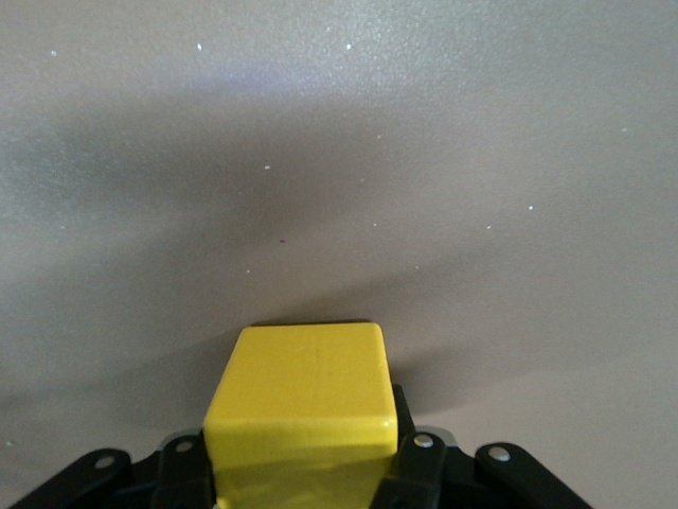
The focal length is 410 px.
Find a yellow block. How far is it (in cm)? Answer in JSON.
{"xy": [300, 426], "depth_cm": 10.8}
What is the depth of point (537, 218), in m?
0.146
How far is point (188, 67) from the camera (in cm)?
11.9
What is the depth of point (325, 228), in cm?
14.0
